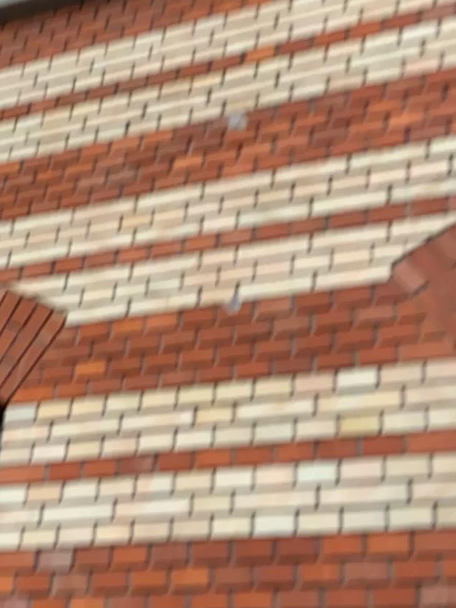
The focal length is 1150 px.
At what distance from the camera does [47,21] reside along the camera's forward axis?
15.5 feet

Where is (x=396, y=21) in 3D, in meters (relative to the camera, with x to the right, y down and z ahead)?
(0.59, -1.00, 4.06)

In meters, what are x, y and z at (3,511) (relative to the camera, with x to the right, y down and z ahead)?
(-0.72, 0.67, 3.71)

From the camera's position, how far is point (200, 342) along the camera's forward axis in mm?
3736

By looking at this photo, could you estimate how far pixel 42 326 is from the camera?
4003 millimetres

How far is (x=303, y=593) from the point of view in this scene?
326cm

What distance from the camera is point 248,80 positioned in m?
4.19

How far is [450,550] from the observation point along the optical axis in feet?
10.6

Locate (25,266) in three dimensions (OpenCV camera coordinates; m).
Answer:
(-0.74, -0.14, 4.15)

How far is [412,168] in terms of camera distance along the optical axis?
12.4 feet

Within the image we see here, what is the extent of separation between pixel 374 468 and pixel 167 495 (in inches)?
25.0

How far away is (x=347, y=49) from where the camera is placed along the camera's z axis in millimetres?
4098

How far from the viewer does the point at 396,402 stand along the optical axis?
3435mm
